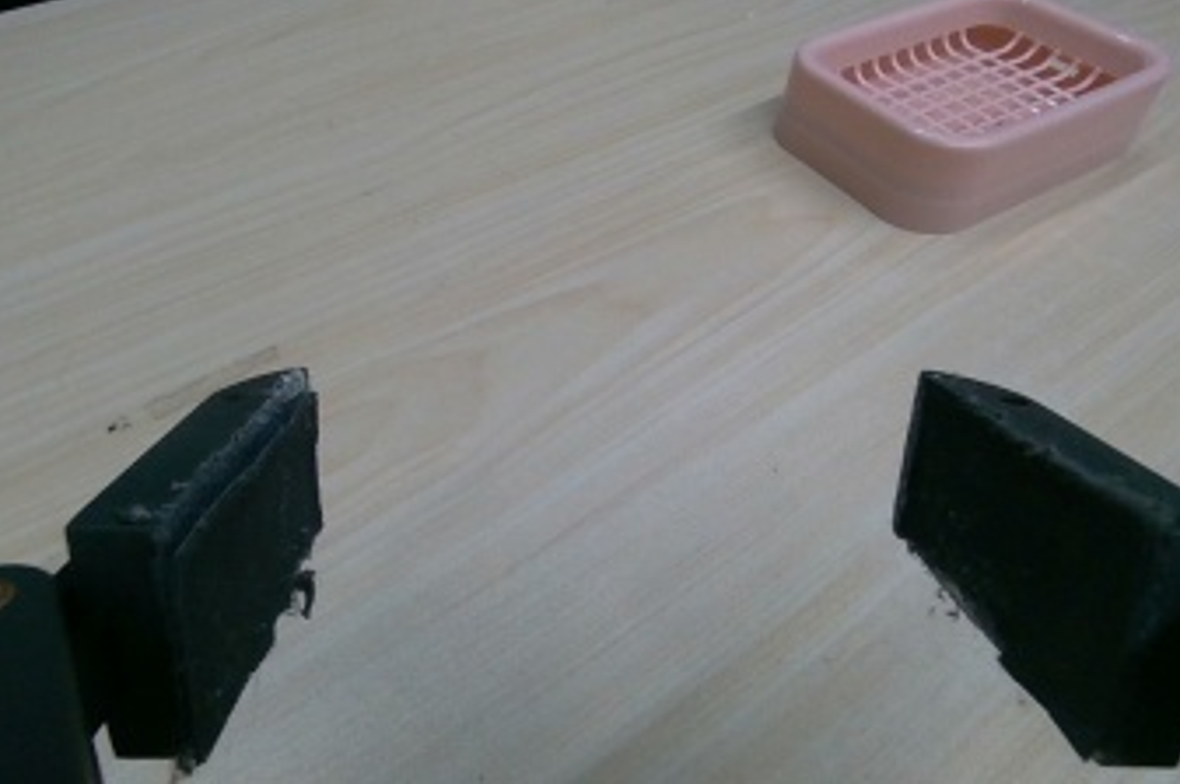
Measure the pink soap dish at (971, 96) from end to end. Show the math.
Real size ~ 13.2 cm
Edges: (802, 160), (1156, 50)
Size in the image = sqrt((1156 - 802)**2 + (160 - 50)**2) = 371 px
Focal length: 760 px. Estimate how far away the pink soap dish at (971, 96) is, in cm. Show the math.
Depth = focal length * real size / size in the image = 760 * 13.2 / 371 = 27.0 cm
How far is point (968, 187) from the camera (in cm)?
24.8
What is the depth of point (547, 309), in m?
0.239
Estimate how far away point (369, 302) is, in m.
0.243
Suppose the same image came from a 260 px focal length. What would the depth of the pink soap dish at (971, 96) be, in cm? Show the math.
Depth = focal length * real size / size in the image = 260 * 13.2 / 371 = 9.3 cm
